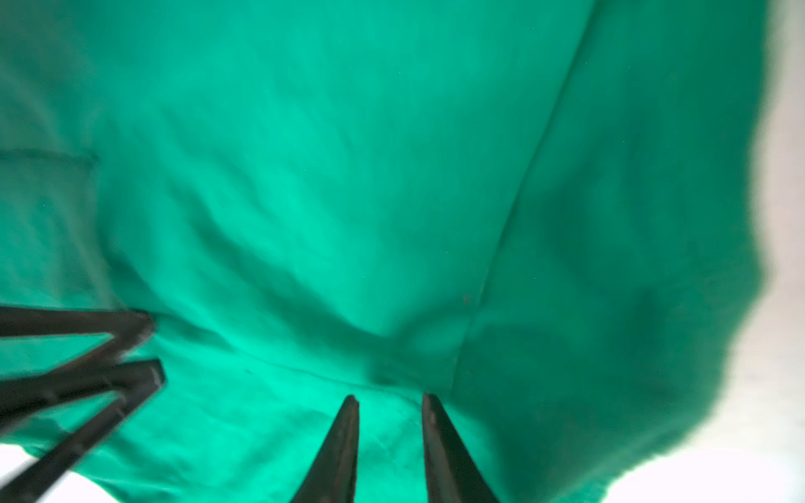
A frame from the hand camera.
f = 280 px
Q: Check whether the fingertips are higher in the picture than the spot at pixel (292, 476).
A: yes
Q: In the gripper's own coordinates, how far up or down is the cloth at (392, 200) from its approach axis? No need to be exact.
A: 6 cm up
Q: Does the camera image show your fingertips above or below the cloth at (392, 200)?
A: below
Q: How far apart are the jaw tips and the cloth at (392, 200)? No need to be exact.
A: 7 cm
